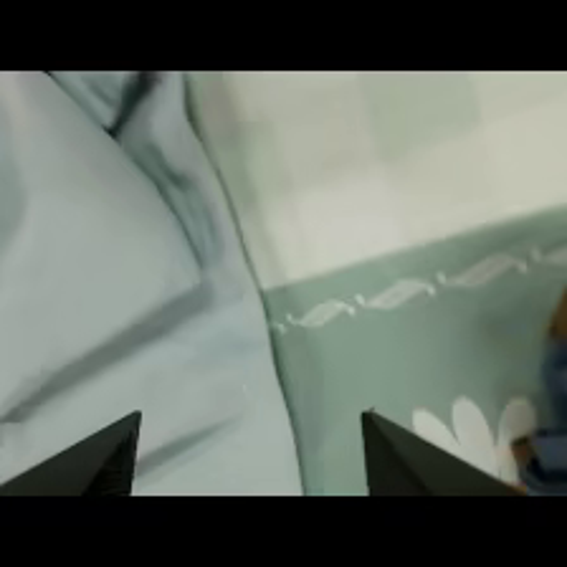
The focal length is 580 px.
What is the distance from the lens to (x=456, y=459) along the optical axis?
15.3 centimetres

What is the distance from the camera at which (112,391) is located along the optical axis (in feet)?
1.22

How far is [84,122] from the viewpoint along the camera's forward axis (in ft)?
1.03

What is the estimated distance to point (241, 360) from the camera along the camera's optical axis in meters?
0.33

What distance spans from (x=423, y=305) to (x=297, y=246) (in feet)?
0.22

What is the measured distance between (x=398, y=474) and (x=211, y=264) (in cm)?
18.2

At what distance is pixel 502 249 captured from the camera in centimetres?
25.3

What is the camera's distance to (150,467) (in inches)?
14.72

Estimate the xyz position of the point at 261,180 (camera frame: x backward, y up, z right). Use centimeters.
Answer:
(-29.1, 6.7, 0.8)

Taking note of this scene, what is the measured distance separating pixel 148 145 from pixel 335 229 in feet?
0.36

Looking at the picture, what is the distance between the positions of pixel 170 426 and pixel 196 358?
0.05m

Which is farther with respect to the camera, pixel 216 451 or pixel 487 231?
pixel 216 451

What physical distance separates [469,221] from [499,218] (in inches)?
0.48

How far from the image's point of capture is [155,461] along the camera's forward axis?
37.2 centimetres

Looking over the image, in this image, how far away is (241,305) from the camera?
31.7 cm

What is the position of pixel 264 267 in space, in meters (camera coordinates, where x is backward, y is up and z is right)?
(-0.304, 0.025, 0.010)

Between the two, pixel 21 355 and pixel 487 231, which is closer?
pixel 487 231

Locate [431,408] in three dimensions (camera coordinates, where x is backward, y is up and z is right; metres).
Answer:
(-0.289, -0.047, 0.092)

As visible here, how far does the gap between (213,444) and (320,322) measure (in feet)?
0.36

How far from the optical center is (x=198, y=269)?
0.32 metres

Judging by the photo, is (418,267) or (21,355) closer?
(418,267)
